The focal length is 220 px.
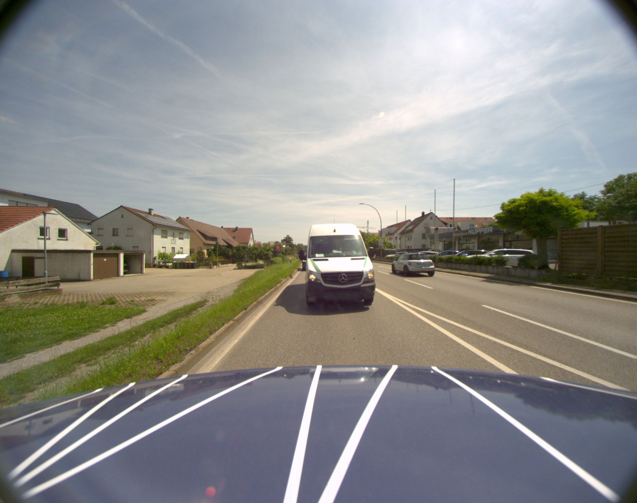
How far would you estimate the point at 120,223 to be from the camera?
33.6 meters

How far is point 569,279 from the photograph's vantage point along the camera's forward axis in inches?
338

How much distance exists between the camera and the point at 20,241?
1846 centimetres

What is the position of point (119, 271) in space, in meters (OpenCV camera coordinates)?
(-18.94, 1.67, 21.14)

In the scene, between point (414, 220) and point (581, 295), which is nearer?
point (581, 295)

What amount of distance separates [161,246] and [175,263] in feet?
17.5

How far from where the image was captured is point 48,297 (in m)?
11.1

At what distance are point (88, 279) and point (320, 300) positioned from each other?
22761 mm

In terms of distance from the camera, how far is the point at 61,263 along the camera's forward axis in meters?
18.2

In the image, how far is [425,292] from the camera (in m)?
8.85

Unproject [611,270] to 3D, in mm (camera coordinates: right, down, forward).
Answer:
(9902, 539, 7581)

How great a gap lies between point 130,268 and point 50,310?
19.3m

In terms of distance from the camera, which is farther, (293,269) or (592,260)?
(293,269)

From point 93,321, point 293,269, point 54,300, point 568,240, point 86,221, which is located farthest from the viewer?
point 86,221

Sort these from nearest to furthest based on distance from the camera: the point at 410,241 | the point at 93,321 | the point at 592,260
the point at 93,321 < the point at 592,260 < the point at 410,241

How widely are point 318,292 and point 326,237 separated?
6.92 feet

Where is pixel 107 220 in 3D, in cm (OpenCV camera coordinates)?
(-3183, -495, 3348)

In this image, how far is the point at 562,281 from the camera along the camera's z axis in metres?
8.77

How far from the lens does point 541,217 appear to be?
34.0 feet

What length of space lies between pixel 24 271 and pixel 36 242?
9.69ft

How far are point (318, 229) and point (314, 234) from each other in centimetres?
50

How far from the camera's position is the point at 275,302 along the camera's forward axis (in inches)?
298

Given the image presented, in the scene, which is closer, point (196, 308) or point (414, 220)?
point (196, 308)
